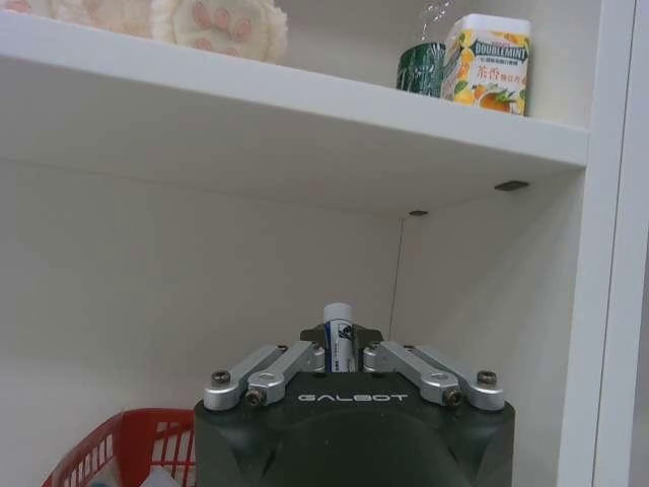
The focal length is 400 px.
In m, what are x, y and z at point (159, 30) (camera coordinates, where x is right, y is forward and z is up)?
(-0.082, 0.200, 0.110)

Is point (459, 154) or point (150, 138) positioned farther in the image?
point (150, 138)

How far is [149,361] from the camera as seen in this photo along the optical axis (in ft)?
1.237

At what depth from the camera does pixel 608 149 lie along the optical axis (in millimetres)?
190

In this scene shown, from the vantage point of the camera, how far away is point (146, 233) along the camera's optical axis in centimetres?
38.0

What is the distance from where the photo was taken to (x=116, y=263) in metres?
0.375

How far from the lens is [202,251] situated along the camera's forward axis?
1.274 feet

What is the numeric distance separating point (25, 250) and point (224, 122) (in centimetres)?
29.1

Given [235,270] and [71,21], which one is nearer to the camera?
[71,21]

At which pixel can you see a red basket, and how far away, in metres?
[133,446], 0.342 metres

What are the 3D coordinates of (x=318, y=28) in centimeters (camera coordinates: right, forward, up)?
(-0.2, 41.5, 23.0)

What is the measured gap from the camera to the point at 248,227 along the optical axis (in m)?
0.397

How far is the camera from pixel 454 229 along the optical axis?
1.017ft

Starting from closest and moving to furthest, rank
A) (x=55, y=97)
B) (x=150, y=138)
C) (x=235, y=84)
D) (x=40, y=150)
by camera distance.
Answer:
(x=235, y=84) < (x=55, y=97) < (x=150, y=138) < (x=40, y=150)

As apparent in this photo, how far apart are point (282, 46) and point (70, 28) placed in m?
0.105

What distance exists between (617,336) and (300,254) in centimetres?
27.3

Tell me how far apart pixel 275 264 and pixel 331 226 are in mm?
69

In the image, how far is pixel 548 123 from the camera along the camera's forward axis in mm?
183
